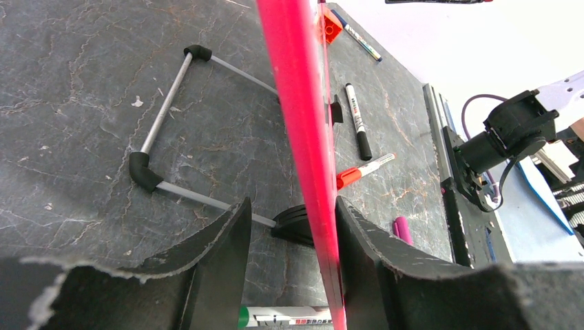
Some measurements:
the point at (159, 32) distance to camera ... 25.9 centimetres
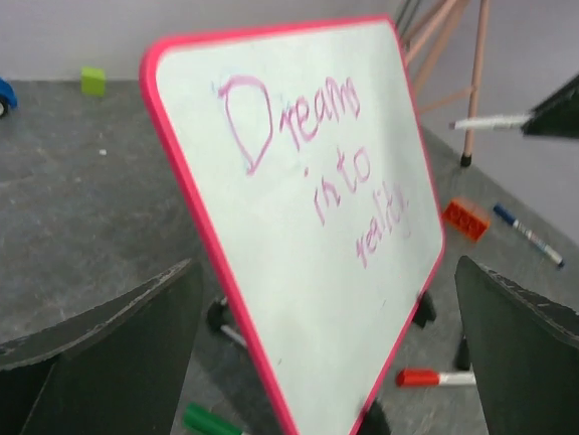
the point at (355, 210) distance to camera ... 34.4 centimetres
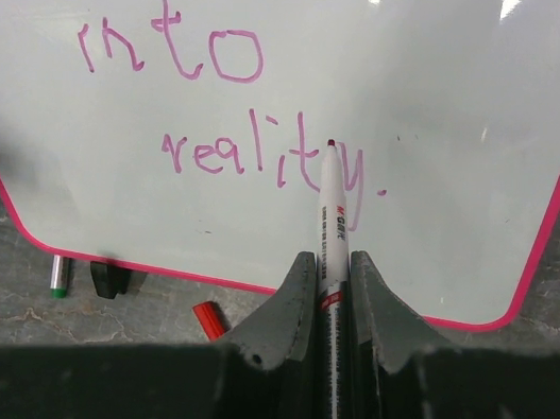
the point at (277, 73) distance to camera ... 22.2 centimetres
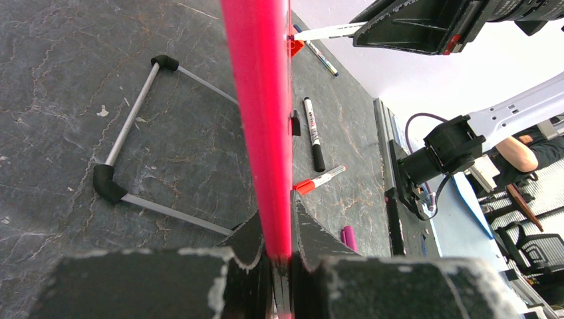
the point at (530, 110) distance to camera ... 46.3 centimetres
